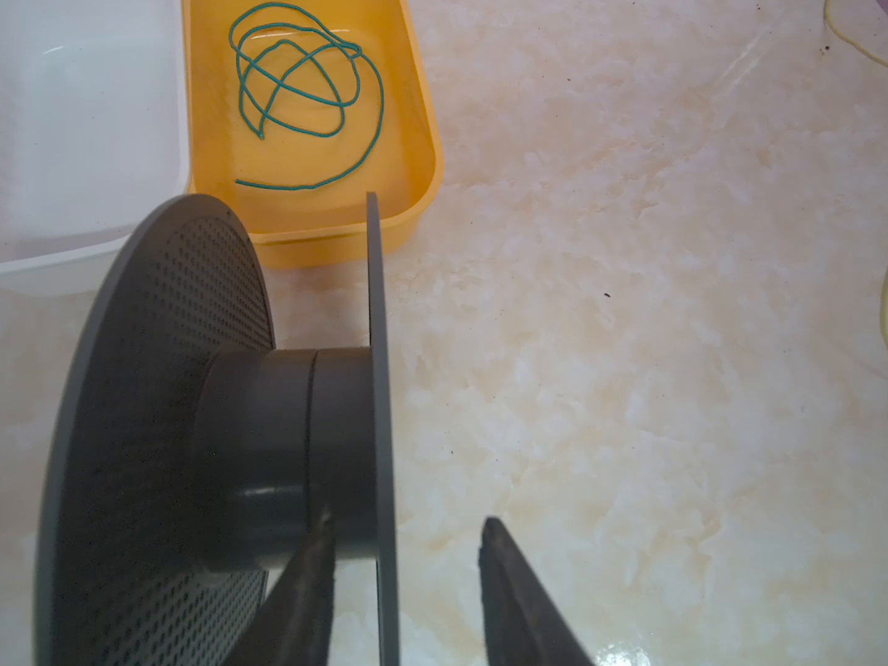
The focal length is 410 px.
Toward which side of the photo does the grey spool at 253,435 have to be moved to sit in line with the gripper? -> Right
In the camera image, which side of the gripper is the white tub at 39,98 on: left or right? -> Left
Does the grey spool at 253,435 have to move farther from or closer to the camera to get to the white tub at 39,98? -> Farther
